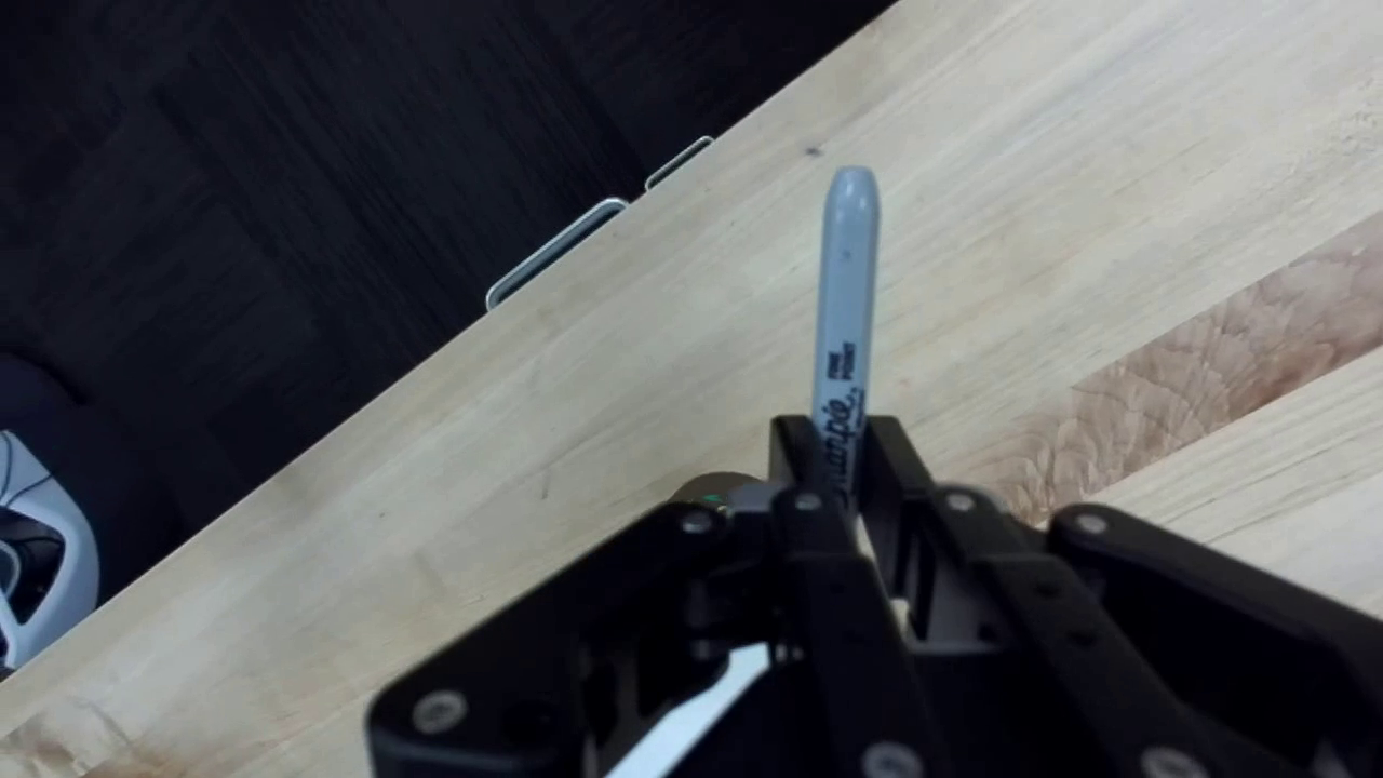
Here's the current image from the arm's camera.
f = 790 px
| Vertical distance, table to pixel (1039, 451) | 0 in |
